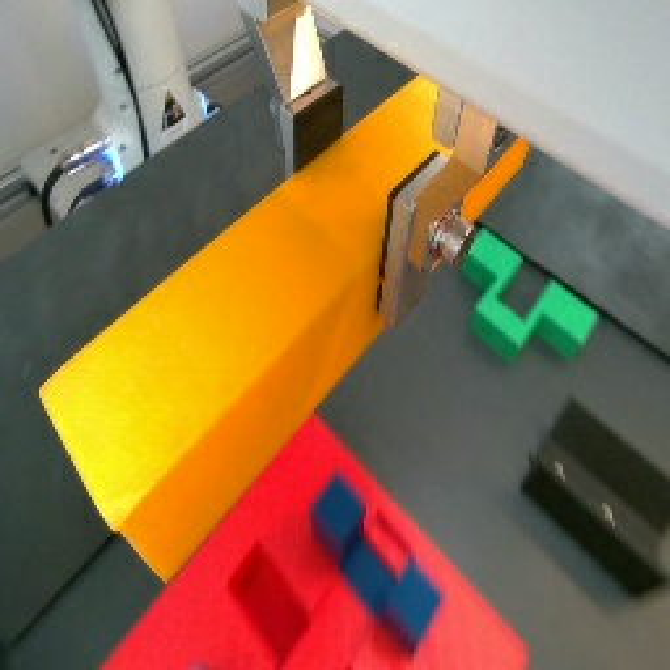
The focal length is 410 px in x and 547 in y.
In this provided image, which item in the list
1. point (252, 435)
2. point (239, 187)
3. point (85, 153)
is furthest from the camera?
point (85, 153)

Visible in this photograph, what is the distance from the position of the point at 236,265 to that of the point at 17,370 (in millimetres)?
322

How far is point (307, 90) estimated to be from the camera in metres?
0.147

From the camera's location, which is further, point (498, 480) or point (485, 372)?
point (485, 372)

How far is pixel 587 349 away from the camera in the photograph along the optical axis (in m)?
0.500

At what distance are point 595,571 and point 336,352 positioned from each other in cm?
38.2

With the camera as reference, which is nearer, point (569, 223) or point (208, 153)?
point (208, 153)

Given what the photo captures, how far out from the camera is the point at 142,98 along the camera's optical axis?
0.499 meters

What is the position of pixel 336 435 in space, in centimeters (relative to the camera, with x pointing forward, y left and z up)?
(44.7, -1.0, -8.0)

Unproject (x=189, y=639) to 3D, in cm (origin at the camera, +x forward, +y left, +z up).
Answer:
(30.9, 10.5, -17.2)

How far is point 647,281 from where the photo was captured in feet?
1.623

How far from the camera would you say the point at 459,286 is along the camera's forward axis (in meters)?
0.547

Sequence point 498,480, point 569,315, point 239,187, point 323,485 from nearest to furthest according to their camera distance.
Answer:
point 323,485 < point 498,480 < point 239,187 < point 569,315

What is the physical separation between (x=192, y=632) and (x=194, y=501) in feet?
0.812

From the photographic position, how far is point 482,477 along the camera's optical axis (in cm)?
42.5

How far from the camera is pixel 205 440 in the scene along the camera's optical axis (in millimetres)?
107

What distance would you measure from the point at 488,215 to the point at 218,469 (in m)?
0.562

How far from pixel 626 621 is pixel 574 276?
1.020ft

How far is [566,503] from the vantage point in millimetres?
379

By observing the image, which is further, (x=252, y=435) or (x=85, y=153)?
(x=85, y=153)

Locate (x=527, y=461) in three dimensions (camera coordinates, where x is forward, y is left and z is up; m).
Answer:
(0.433, -0.213, -0.099)

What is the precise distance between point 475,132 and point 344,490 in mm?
238

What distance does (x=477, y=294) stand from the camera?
54.0 centimetres
